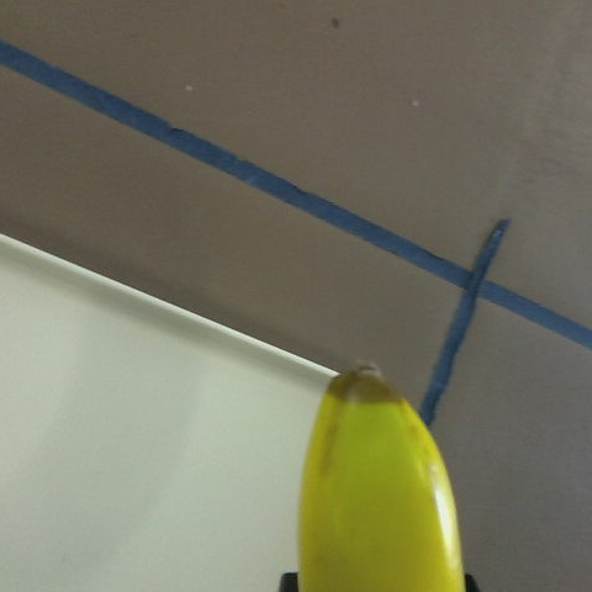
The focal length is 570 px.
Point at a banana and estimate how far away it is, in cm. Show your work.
Position in the image: (378, 506)
Opposite edges: (304, 478), (448, 478)
Size in the image = 448 - 304 = 144 px
Real size ~ 3.8 cm
Distance = focal length * real size / size in the image = 570 * 3.8 / 144 = 15.0 cm
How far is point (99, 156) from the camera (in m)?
0.26
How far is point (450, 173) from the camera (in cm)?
29.8
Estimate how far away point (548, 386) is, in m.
0.31
